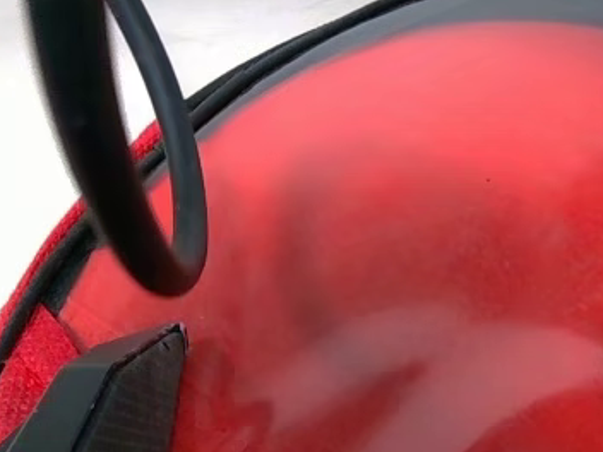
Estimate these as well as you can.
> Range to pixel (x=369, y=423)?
96 millimetres
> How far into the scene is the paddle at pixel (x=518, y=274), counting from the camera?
110 millimetres
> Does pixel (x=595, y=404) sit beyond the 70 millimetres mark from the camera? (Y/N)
Y
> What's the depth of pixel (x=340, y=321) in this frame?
108 millimetres
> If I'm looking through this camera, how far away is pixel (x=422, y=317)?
108 millimetres
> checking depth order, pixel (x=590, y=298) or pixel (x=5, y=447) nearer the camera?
pixel (x=5, y=447)
